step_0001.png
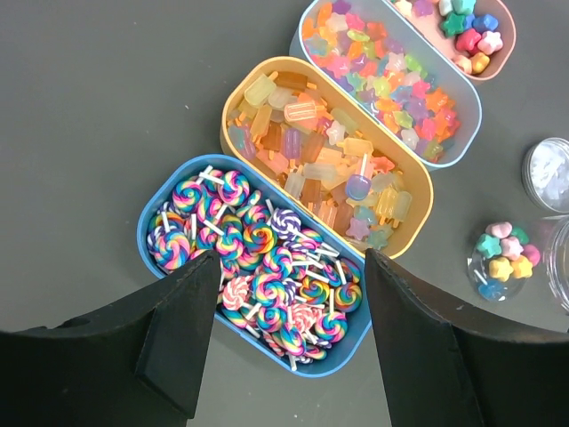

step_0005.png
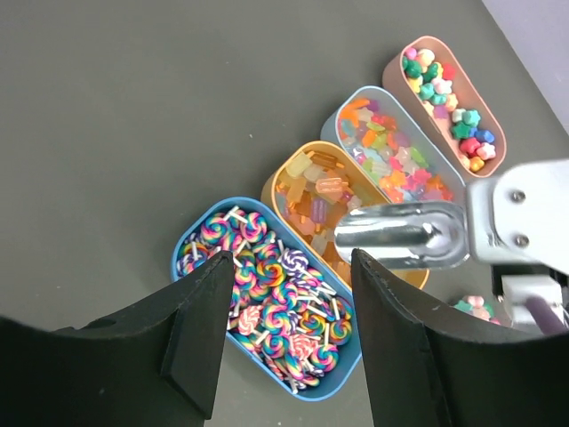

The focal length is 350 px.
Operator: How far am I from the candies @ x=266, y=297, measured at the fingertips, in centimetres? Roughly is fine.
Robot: Approximately 18 cm.
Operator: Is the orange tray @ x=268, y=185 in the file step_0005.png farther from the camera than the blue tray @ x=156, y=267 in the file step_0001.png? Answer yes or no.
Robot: Yes.
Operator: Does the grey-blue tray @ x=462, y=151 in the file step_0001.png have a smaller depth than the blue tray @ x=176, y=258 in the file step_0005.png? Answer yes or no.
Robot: No.
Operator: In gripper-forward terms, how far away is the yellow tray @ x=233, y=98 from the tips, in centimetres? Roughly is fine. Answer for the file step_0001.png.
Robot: Approximately 16 cm.
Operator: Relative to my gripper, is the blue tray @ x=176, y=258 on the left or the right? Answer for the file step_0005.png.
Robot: Left.
